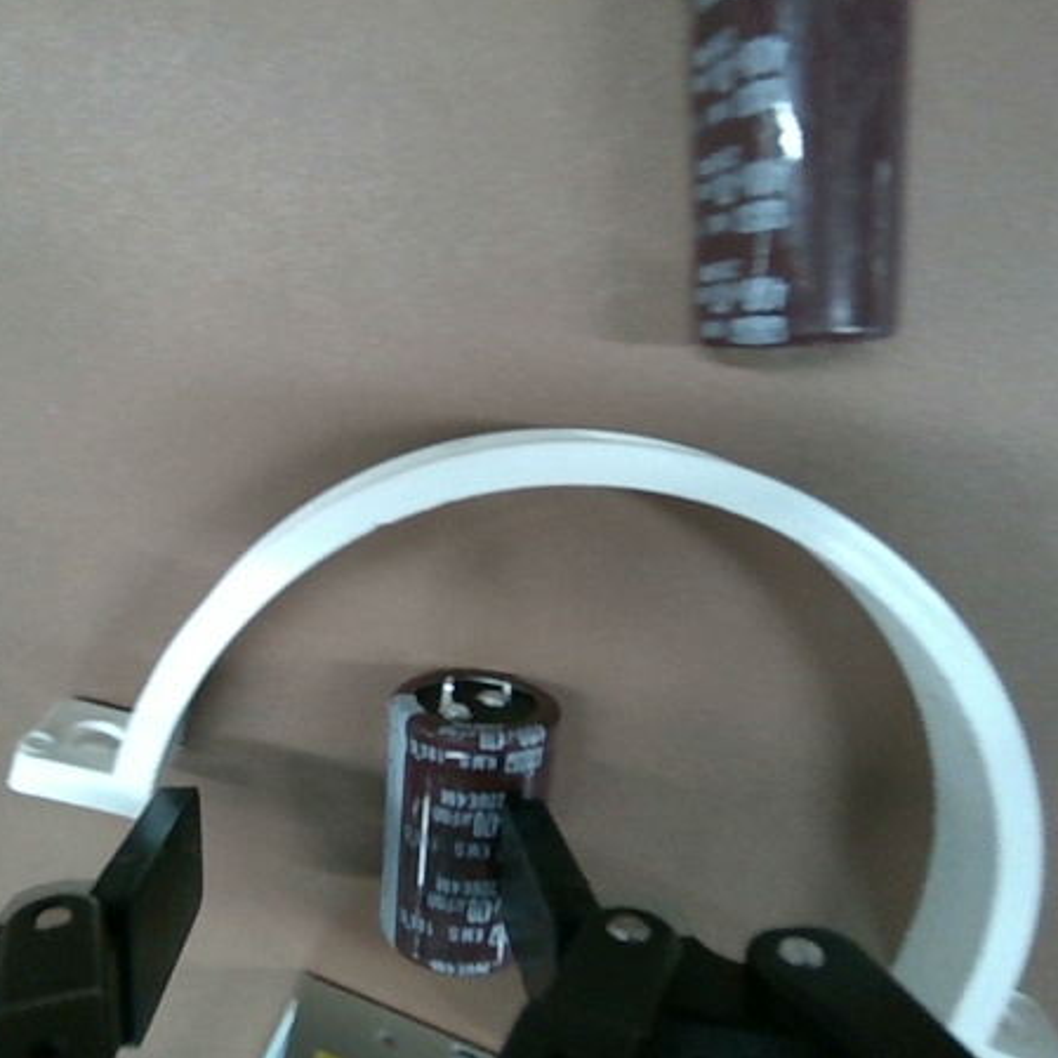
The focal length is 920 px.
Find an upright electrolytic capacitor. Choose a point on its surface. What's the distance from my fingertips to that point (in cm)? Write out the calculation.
Where the fingertips would meet: pixel (348, 869), depth ≈ 16.4 cm
Upright electrolytic capacitor: pixel (465, 823), depth ≈ 15.2 cm
Forward = object depth − fingertip depth = 15.2 − 16.4 = -1.2 cm
Right of the fingertips ≈ 2.0 cm
Down from the fingertips ≈ -1.2 cm
Distance = √(forward² + right² + down²) = √((-1.2)² + 2.0² + (-1.2)²) = 2.6 cm
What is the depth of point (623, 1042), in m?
0.089
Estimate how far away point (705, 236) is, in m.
0.147
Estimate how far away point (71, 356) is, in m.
0.168
